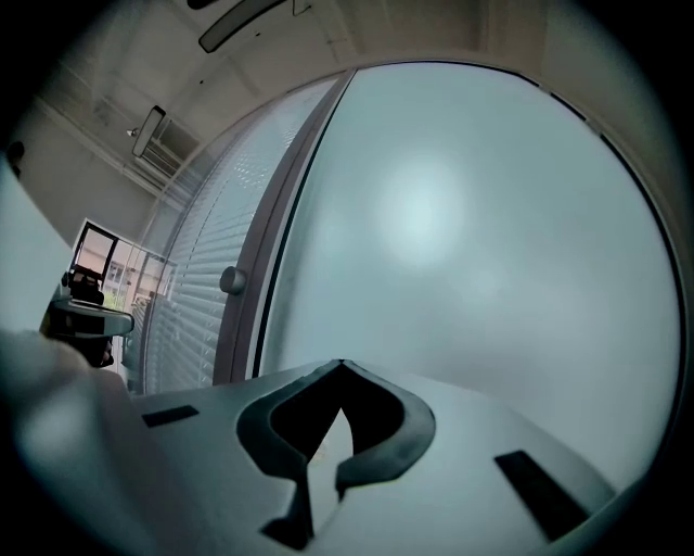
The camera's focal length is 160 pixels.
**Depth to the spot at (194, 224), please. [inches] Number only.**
13.4

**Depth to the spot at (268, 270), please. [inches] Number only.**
6.6

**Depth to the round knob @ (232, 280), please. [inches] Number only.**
6.0

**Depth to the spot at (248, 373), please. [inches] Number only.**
5.6

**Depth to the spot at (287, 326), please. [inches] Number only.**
7.2

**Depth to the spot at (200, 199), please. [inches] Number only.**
14.8

